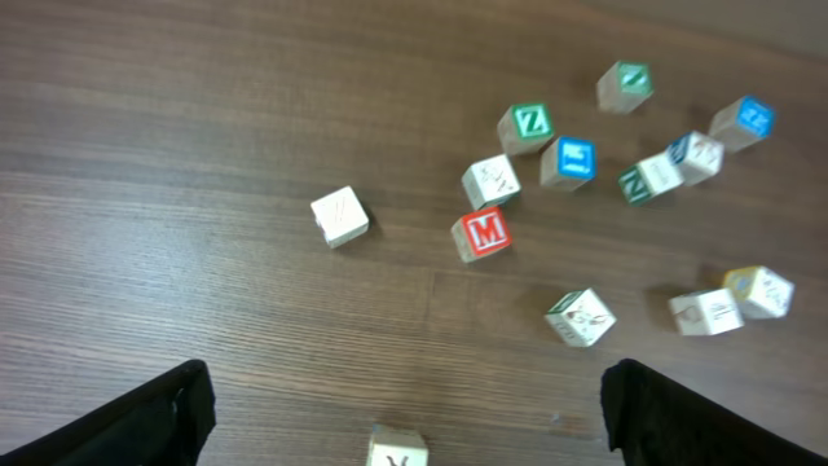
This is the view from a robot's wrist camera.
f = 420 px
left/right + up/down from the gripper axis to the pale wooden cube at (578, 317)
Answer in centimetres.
You'd move 11.5cm to the right and 10.9cm down.
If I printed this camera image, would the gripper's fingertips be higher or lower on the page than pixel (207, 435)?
The gripper's fingertips are higher in the camera image.
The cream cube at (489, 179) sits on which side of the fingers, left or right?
From what I can see, right.
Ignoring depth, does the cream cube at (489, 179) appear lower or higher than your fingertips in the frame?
In the frame, the cream cube at (489, 179) appears higher than the fingertips.
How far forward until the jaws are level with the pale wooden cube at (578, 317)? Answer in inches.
About 6.6in along the axis.
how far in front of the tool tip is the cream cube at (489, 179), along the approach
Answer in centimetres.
The cream cube at (489, 179) is 22.6cm ahead.
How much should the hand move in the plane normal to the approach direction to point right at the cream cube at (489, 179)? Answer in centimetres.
It's 5.5cm to the right and 2.8cm down.
